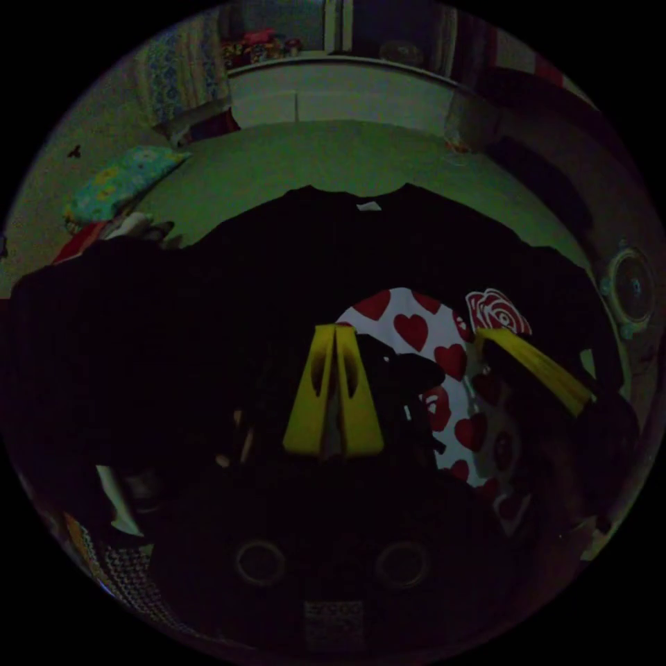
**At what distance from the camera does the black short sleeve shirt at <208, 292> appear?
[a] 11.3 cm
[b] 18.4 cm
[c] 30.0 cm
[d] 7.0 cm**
c

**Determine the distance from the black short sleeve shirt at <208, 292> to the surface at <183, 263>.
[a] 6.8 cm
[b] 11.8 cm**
b

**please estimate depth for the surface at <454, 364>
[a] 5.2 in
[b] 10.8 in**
b

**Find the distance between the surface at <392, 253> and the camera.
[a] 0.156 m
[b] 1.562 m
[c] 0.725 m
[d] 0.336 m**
d

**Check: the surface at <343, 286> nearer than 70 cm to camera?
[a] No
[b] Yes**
b

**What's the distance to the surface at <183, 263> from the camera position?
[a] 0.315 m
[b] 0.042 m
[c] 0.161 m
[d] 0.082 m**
a

